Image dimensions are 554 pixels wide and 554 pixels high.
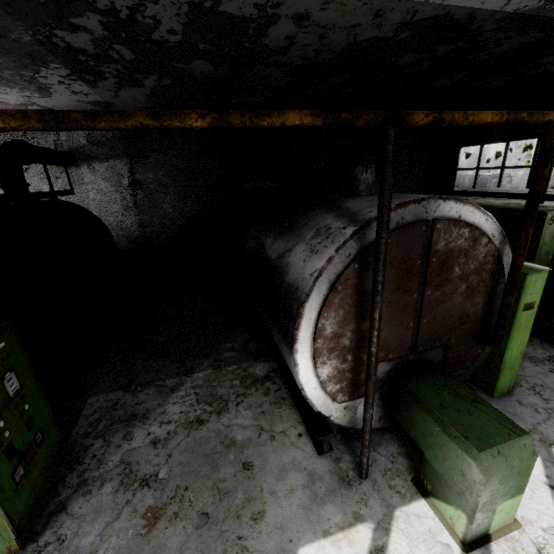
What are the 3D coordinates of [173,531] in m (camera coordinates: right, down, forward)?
(-1.28, 3.16, 3.44)

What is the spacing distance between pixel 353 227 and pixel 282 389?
3791 mm

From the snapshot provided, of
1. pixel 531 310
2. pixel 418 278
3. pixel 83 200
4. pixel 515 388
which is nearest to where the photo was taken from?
pixel 418 278

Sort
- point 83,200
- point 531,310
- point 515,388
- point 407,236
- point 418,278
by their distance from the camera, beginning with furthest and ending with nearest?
point 83,200, point 515,388, point 531,310, point 418,278, point 407,236

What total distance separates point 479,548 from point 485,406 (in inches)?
60.4

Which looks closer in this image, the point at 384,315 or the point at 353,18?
the point at 384,315

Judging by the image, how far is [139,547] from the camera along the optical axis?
3.31 metres

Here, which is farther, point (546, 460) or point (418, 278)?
point (546, 460)

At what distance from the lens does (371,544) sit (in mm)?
3215

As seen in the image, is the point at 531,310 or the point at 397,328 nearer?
the point at 397,328

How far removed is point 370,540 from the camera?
325 cm

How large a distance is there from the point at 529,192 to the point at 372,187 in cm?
184

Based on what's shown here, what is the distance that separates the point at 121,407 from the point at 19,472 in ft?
6.49

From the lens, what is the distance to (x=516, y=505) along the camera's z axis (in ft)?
10.5

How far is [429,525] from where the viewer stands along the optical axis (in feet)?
11.0

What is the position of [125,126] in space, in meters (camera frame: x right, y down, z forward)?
(-1.07, -1.06, 1.95)

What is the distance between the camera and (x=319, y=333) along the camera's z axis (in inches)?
136

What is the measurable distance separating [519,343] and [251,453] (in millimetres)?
4905

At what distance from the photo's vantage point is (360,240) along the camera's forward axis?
324 cm

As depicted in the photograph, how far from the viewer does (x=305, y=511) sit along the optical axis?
3.57 metres

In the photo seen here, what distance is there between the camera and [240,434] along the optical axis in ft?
15.4

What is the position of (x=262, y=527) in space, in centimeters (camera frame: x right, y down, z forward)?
(-18, 310, 343)

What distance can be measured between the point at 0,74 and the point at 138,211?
20.3 feet
